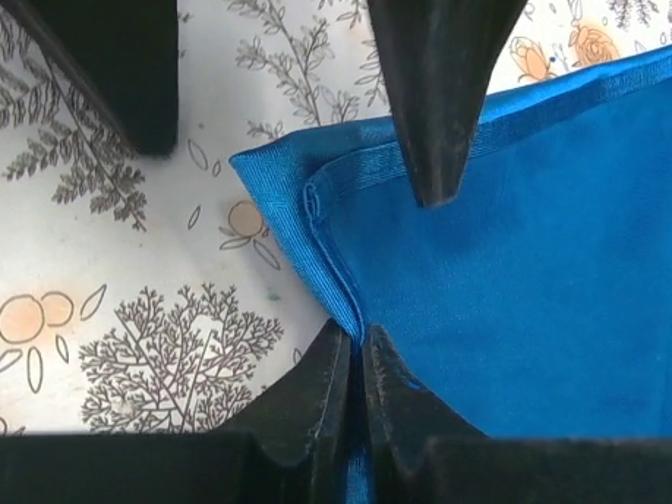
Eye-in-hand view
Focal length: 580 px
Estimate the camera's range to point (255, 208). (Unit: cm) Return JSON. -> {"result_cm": 16.2}
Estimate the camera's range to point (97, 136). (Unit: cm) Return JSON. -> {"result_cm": 15.1}
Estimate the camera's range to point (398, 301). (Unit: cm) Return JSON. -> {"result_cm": 16.7}
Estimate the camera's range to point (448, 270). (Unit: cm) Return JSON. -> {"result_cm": 17.6}
